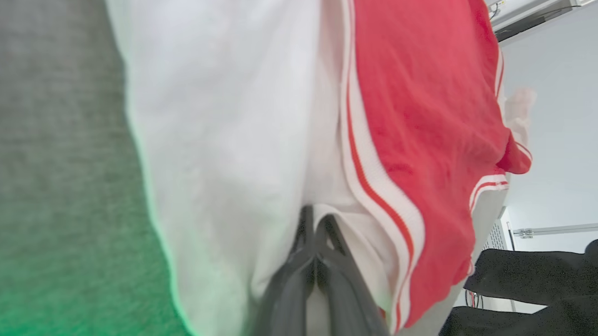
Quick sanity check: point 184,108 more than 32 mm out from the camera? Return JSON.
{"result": true}
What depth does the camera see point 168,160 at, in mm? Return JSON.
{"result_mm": 63}
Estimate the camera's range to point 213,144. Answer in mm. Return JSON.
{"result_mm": 73}
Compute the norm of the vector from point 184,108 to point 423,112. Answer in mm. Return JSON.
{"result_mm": 116}
